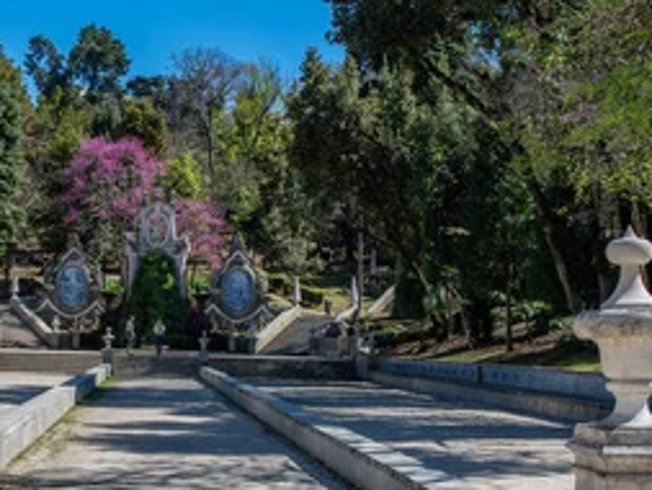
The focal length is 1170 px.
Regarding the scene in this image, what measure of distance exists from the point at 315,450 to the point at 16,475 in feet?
12.3

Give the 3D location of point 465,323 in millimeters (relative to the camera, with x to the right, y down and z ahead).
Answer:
(4300, 2492, 37643)

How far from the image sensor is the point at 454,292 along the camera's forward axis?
125ft

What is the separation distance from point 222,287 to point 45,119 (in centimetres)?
2616

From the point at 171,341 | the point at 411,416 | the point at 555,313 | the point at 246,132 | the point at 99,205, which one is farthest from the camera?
the point at 246,132

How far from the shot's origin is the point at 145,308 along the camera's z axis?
173 feet

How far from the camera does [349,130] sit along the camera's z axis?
37041mm

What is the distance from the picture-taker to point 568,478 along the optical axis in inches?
475

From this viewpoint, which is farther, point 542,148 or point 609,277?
point 609,277

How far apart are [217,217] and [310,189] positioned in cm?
2393

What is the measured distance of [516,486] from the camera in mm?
11391

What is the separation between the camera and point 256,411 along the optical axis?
66.5ft

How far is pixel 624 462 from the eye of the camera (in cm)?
516

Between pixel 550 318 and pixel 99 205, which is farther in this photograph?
pixel 99 205

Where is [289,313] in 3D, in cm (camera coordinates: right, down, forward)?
(-180, 337, 5773)

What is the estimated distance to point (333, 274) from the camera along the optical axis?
265 ft

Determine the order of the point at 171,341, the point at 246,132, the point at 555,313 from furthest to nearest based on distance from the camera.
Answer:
1. the point at 246,132
2. the point at 171,341
3. the point at 555,313

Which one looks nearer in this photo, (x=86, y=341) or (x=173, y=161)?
(x=86, y=341)

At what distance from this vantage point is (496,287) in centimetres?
3542

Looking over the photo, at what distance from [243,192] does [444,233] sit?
32.8 meters

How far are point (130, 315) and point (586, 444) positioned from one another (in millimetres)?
48415

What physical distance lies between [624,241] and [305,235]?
61590 millimetres

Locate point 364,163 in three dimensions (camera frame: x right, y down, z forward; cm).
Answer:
(117, -255, 3764)
